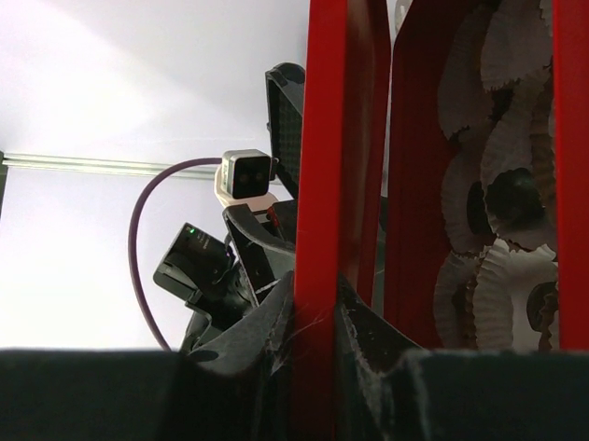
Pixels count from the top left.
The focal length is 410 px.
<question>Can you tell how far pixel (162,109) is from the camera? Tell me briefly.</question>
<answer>Close to 81.9 cm.</answer>
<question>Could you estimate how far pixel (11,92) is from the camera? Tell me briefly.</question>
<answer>The depth is 78.2 cm.</answer>
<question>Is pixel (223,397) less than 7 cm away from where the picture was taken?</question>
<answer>Yes</answer>
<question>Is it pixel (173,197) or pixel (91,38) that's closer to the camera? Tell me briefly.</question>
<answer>Pixel (91,38) sits closer.</answer>
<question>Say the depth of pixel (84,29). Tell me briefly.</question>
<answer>The depth is 59.7 cm.</answer>
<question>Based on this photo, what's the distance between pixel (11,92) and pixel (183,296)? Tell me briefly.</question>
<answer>About 62.6 cm apart.</answer>
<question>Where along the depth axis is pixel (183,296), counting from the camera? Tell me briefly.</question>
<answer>I'd say 43.7 cm.</answer>
